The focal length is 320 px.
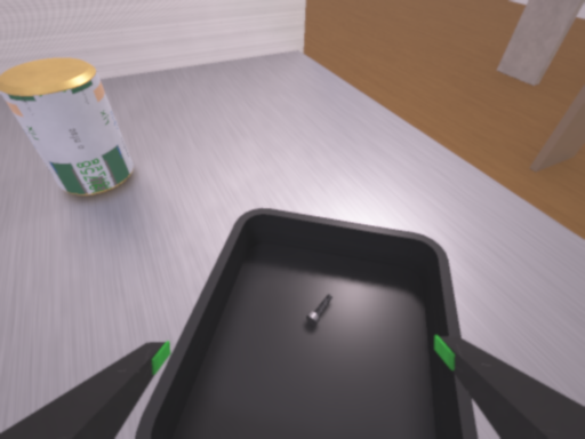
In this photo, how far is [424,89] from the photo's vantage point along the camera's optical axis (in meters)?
2.015

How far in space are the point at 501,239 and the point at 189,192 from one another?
30.6 cm

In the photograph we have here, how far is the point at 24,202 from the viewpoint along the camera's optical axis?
0.317m

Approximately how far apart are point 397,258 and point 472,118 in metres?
1.844

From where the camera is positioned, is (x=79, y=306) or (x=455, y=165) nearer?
(x=79, y=306)

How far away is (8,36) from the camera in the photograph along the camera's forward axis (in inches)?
17.66

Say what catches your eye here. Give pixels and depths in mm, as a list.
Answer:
- can (69, 122): 272 mm
- tray (327, 366): 210 mm
- bolt (318, 311): 230 mm

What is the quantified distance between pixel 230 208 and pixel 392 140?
235 mm

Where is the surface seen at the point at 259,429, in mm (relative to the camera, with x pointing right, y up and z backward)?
(-19, -120, -184)

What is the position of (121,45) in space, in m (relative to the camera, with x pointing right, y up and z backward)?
(-0.274, 0.279, -0.515)

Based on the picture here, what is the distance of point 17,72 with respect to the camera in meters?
0.269

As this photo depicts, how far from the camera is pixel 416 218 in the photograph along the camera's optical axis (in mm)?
314

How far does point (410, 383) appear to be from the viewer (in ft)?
0.667

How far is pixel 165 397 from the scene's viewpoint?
6.38 inches

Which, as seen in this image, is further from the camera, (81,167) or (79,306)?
(81,167)

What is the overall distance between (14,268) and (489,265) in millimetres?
396

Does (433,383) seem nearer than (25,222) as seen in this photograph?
Yes

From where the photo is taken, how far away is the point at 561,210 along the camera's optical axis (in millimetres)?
1240
